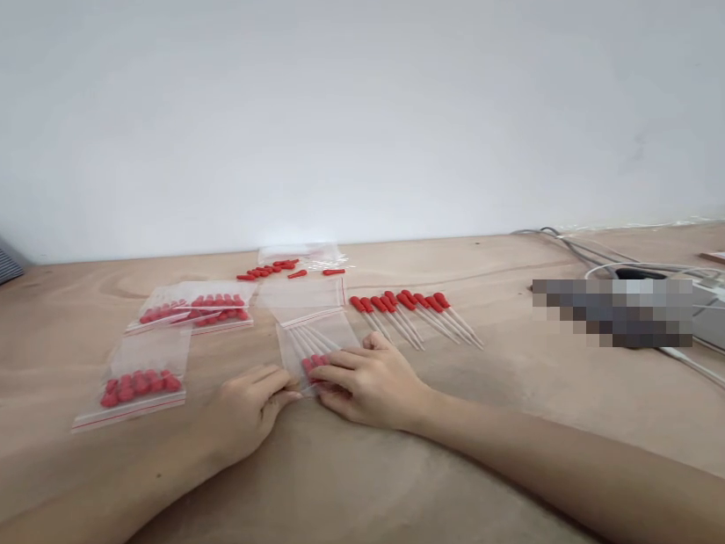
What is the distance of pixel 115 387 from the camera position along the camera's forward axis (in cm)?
26.4

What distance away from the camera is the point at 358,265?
0.564 m

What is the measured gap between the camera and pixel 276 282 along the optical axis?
48.7 centimetres

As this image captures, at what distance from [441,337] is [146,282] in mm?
519

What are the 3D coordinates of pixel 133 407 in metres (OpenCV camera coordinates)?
(-0.227, 0.181, 0.250)

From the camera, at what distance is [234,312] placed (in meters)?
0.392

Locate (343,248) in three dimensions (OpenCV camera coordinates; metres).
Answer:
(-0.044, -0.070, 0.626)

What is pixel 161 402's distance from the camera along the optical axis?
257 millimetres

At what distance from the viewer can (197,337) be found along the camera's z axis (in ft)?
1.111

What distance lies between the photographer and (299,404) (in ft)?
0.920

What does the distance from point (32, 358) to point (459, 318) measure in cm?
58.2

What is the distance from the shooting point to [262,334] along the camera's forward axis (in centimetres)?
35.8

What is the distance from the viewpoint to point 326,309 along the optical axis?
41.8 centimetres

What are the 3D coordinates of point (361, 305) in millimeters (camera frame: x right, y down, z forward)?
(-4, 67, 435)

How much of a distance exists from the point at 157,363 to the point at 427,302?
0.379m

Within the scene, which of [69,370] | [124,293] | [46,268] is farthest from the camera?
[46,268]

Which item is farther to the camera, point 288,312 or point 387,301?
point 387,301

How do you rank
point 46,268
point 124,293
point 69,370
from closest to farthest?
point 69,370 → point 124,293 → point 46,268

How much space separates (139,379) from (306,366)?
0.606 feet

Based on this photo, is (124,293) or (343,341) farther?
(124,293)

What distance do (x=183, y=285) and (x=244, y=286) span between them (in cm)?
11.9

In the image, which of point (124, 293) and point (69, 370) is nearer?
point (69, 370)

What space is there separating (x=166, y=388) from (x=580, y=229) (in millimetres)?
1011
